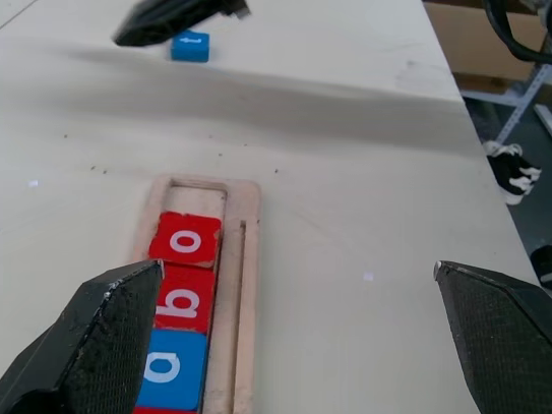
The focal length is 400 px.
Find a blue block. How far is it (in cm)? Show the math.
Position in the image: (188, 46)
Opposite edges: (170, 46), (209, 46)
Apparent size = 209 - 170 = 39 px
True size ≈ 3.2 cm
Distance from the camera = focal length · true size / apparent size = 400 · 3.2 / 39 = 32.8 cm
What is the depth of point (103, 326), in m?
0.069
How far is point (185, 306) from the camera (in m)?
0.167
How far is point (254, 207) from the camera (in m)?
0.212
